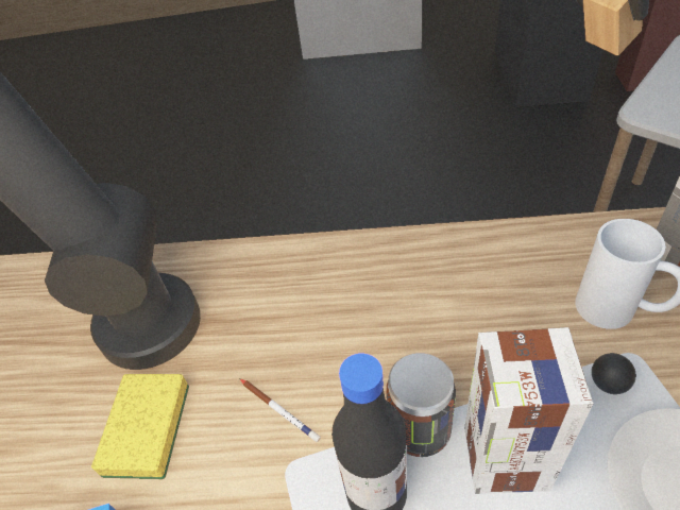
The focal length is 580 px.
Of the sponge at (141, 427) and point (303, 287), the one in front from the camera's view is the sponge at (141, 427).
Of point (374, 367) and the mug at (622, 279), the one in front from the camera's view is point (374, 367).
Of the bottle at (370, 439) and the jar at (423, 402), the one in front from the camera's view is the bottle.
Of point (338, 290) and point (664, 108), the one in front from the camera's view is point (338, 290).
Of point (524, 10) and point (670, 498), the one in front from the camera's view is point (670, 498).
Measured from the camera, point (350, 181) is 72 inches away.
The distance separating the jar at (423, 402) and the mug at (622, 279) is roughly 10 inches.
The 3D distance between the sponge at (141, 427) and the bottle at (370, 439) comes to 12 inches.
